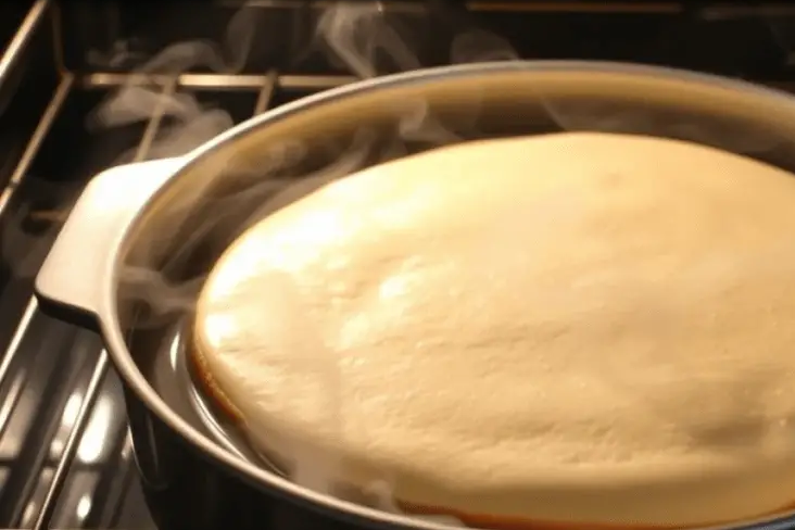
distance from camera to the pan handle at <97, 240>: 66.6 centimetres.
